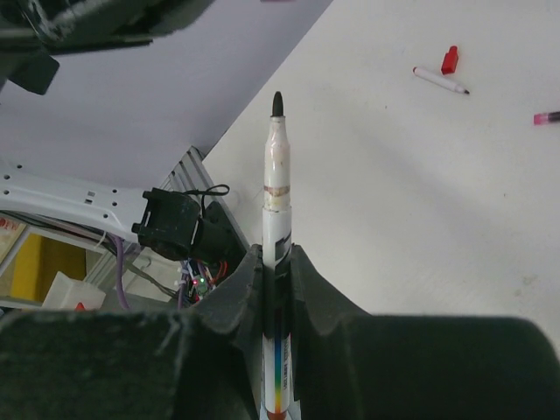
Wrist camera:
(1) What margin of depth does the surface at (165, 62) have over the surface at (509, 35)? In m, please.
Solution: 0.263 m.
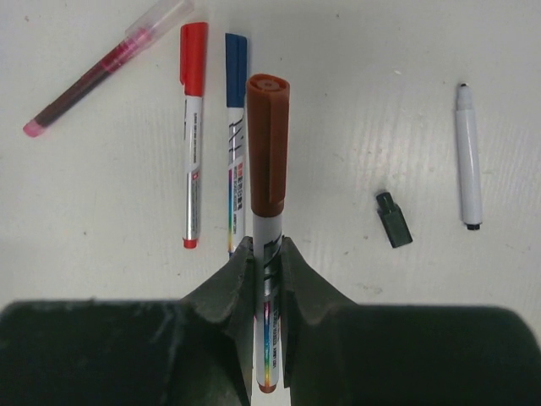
(2) What margin of depth does the surface at (187, 277) have over the surface at (323, 103)? In m, please.
Solution: 0.046 m.
